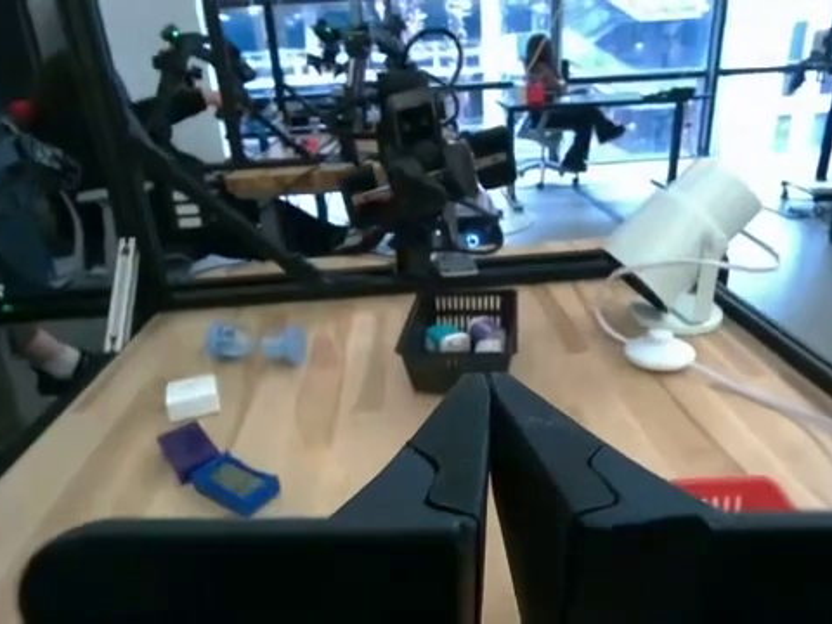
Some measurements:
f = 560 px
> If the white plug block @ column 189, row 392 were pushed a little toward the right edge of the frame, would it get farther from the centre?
no
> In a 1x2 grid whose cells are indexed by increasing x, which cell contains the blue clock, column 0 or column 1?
column 0
